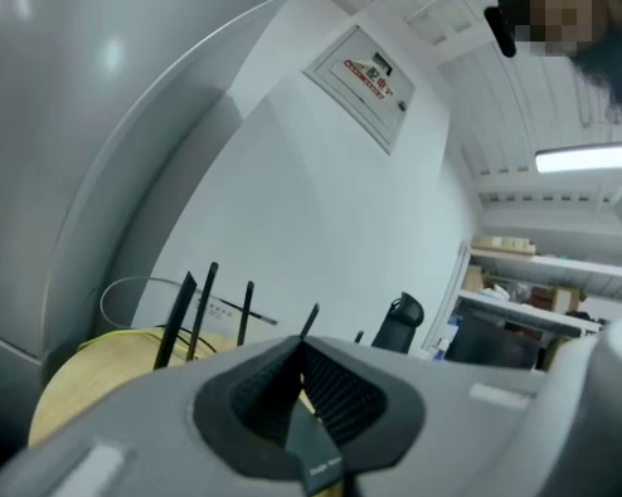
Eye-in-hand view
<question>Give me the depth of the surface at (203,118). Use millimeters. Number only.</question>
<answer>503</answer>
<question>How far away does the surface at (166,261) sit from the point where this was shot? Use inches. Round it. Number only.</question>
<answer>15</answer>
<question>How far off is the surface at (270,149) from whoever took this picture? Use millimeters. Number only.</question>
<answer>457</answer>
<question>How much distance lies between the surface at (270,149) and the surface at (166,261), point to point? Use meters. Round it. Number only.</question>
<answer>0.39</answer>
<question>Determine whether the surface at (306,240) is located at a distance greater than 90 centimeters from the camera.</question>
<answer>no</answer>
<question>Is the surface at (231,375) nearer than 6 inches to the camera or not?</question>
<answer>yes</answer>
